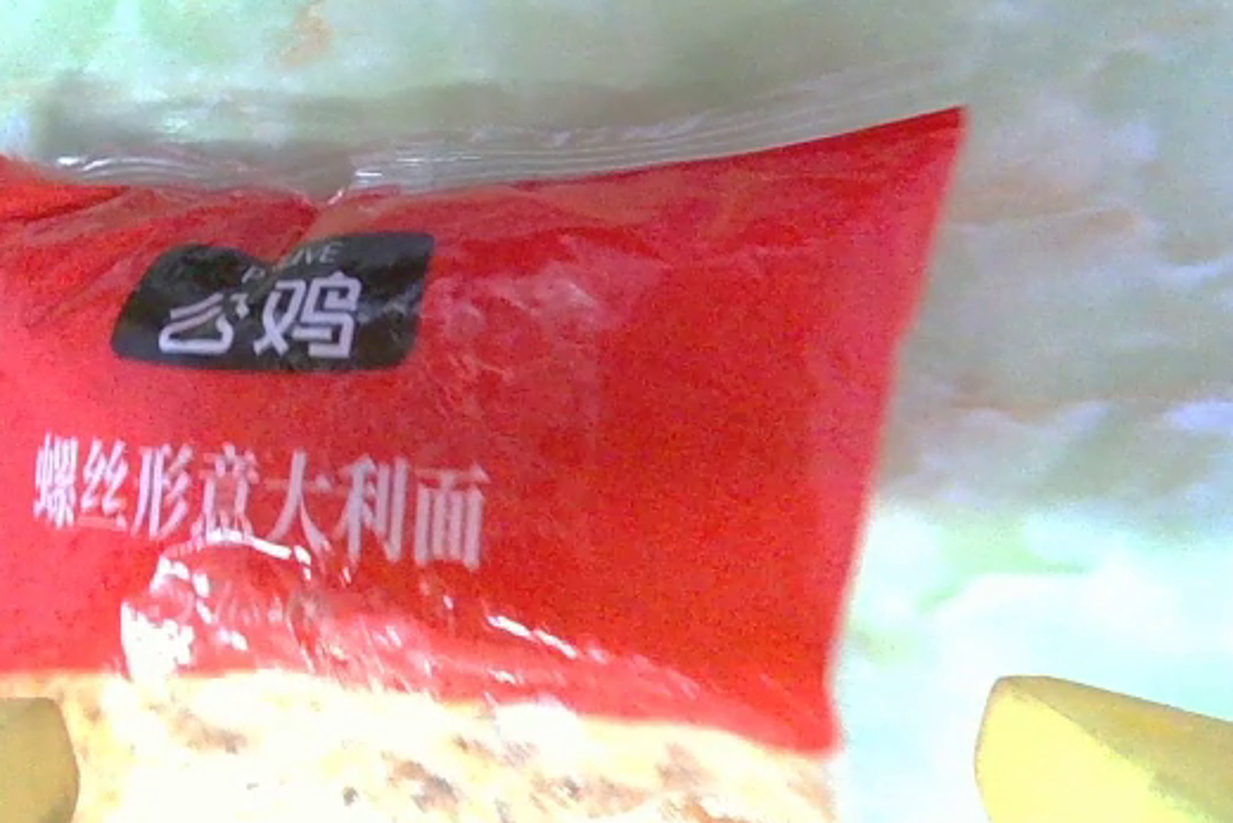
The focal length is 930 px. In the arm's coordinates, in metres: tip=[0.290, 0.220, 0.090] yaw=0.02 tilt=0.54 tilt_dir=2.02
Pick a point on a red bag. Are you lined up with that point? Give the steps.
Red bag: pixel (518, 439)
Spot straight below the gripper: (569, 670)
Error right in the image ≈ -0.005 m
Error up in the image ≈ 0.029 m
Image right, in the arm's axes = (cos(yaw), sin(yaw)) = (cos(0.02), sin(0.02)) = (1.000, 0.020)
Image up, in the arm's axes = (-sin(yaw), cos(yaw)) = (-0.020, 1.000)
Move = error right · image right + error up · image up = -0.005 · (1.000, 0.020) + 0.029 · (-0.020, 1.000) = (-0.006, 0.029) m
Target = tip + move = (0.290, 0.220) + (-0.006, 0.029) = (0.284, 0.249) m
Length of the move = √((-0.006)² + 0.029²) = 0.030 m
Lined up (within 0.02 m)? 0.030 ≥ 0.02, so no
